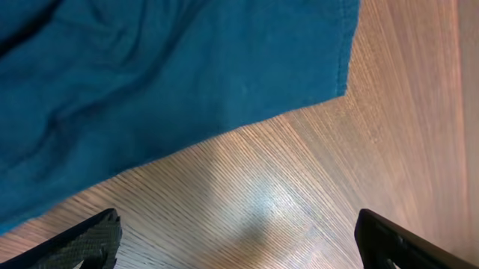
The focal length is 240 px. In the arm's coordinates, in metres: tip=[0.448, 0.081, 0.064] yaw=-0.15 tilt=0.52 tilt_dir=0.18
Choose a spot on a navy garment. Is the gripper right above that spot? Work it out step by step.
Navy garment: at (137, 75)
Going straight down, the gripper lands at: (182, 156)
Error right in the picture ≈ -0.025 m
Error up in the picture ≈ 0.054 m
Picture right, in the arm's axes = (cos(yaw), sin(yaw)) = (cos(-0.15), sin(-0.15)) = (0.989, -0.149)
Picture up, in the arm's axes = (-sin(yaw), cos(yaw)) = (0.149, 0.989)
Move = error right × picture right + error up × picture up = -0.025 × (0.989, -0.149) + 0.054 × (0.149, 0.989) = (-0.017, 0.057) m
Target = tip + move = (0.448, 0.081) + (-0.017, 0.057) = (0.431, 0.138) m
Length of the move = √((-0.017)² + 0.057²) = 0.059 m
Lined up (within 0.02 m)? 0.059 ≥ 0.02, so no
